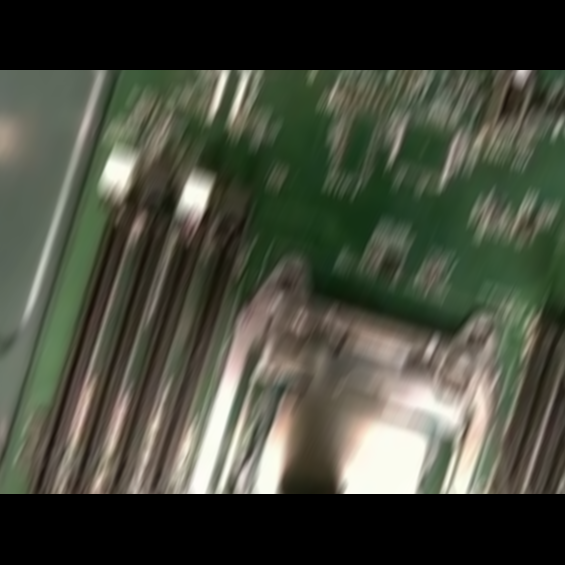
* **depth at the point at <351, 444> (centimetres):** 15.8
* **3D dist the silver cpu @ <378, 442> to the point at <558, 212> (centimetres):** 8.2
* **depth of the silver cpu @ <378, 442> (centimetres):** 15.8
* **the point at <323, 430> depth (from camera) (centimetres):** 15.8
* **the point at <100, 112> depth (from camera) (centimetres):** 16.3
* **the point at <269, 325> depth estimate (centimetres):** 16.2
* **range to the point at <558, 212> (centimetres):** 16.7
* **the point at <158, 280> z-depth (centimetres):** 16.1
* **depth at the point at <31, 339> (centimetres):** 16.3
